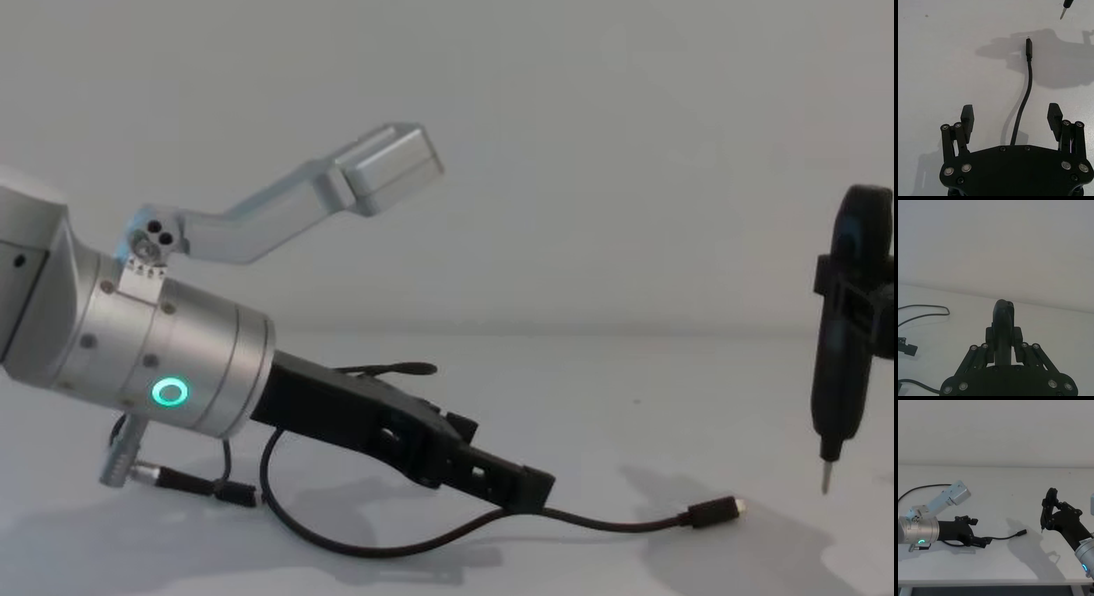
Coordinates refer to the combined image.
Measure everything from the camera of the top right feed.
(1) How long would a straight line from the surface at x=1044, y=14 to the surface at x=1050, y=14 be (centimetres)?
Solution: roughly 1.2 cm
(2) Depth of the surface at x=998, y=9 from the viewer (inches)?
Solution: roughly 12.8 in
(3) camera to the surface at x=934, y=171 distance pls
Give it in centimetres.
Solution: roughly 19.4 cm
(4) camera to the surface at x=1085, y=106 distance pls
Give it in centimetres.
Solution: roughly 22.6 cm
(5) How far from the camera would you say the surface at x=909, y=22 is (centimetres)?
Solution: roughly 31.6 cm
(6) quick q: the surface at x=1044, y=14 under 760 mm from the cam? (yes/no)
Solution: yes
